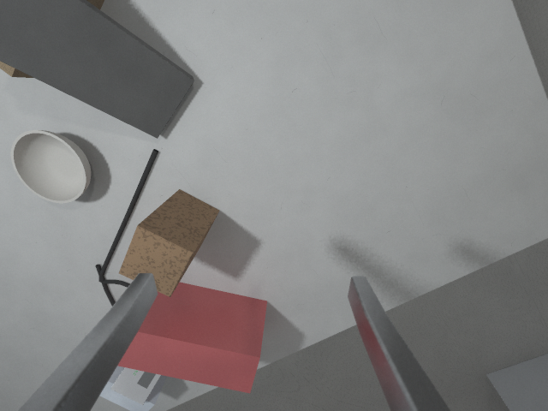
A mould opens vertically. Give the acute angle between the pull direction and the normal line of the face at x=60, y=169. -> 0 degrees.
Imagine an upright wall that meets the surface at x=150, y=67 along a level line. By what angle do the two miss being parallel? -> 58 degrees.
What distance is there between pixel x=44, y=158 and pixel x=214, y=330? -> 0.292 metres.
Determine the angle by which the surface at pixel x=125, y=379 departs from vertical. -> 38 degrees.
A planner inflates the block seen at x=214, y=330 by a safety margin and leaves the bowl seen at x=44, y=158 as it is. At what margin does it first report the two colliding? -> 0.143 metres.
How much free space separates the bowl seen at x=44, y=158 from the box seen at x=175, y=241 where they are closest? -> 0.090 metres.
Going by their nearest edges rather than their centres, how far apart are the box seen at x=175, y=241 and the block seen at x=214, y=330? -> 0.069 metres.
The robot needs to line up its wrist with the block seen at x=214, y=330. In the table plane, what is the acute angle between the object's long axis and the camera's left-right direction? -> 12 degrees.
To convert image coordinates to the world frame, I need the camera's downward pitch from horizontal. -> 66 degrees.
